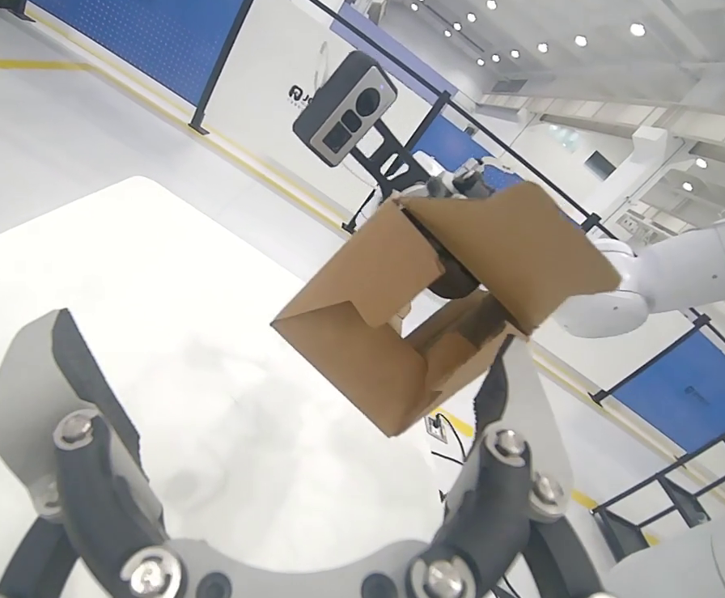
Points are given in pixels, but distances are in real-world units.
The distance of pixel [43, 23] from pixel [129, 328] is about 3.78 m.
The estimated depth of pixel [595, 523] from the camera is 2.09 m.
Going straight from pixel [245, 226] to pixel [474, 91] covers 5.24 m.
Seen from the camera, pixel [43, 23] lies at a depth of 2.58 m.
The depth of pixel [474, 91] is 6.07 m.
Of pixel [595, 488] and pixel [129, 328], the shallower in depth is pixel [129, 328].
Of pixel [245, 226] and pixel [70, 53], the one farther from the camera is pixel [70, 53].
